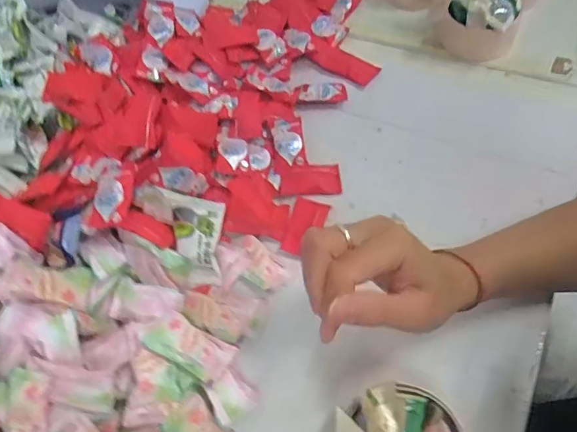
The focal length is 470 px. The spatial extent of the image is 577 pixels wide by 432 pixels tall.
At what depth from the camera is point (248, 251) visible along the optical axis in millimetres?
430

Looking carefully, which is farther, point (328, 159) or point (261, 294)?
point (328, 159)

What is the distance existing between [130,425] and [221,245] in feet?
0.528

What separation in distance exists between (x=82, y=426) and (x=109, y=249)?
0.142 m

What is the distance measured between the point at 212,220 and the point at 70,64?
9.82 inches

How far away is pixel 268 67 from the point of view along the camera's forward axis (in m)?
0.523

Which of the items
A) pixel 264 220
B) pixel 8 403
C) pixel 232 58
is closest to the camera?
pixel 8 403

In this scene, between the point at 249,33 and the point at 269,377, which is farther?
the point at 249,33

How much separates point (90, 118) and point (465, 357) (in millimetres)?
402

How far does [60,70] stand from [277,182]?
0.849ft

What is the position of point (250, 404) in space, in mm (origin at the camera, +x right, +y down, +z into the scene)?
(-29, 146, 361)

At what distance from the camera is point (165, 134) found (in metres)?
0.445

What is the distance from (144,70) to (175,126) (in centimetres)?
8.0

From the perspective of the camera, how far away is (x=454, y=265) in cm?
30.4

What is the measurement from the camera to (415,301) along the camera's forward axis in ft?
0.885

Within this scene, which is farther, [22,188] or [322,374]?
[22,188]

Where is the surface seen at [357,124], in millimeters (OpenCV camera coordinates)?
(75, -99, 504)

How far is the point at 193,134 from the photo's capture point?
0.452 m

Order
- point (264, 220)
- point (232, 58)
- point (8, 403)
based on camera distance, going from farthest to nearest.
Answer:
point (232, 58) > point (264, 220) > point (8, 403)

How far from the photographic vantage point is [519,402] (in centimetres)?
34.8

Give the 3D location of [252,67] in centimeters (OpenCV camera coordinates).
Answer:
(-3.9, -16.2, 51.5)

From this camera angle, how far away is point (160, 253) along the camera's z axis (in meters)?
0.400

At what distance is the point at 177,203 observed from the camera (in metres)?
0.411
